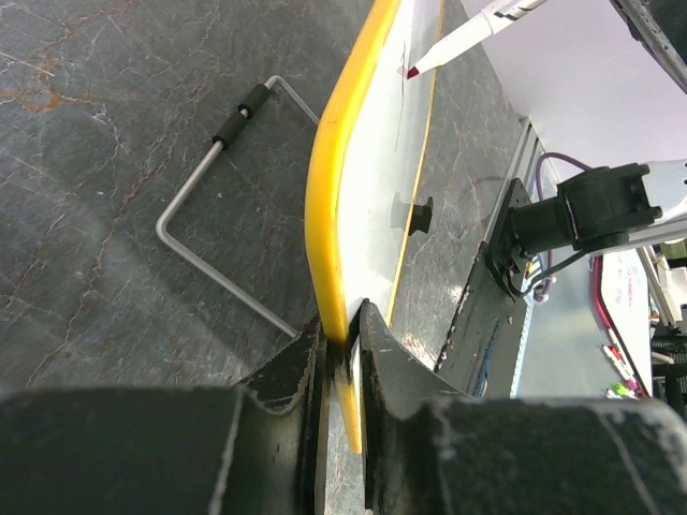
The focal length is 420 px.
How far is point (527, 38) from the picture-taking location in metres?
0.654

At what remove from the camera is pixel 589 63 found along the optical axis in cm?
65.2

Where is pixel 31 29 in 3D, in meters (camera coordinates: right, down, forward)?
(-0.145, -0.104, 0.190)

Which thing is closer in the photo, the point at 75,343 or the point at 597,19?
the point at 75,343

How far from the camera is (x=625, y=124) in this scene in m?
0.702

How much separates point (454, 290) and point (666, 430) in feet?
1.274

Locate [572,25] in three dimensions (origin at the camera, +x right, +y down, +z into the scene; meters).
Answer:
(0.334, -0.351, 0.625)

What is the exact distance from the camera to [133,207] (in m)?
0.204

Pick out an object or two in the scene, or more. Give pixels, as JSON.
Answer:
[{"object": "bent metal wire", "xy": [191, 184]}]

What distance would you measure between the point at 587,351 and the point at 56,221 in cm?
72.1

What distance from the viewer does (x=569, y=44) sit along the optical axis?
0.642 metres

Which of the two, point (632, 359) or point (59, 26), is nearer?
point (59, 26)

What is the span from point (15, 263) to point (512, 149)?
25.17 inches

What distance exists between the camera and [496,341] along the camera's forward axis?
445 mm

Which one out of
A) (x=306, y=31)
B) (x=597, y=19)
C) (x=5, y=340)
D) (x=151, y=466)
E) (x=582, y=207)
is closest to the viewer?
(x=151, y=466)

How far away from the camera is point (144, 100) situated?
22.1 centimetres

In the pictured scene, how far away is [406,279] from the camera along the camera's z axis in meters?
0.357

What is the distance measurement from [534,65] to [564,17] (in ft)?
0.250
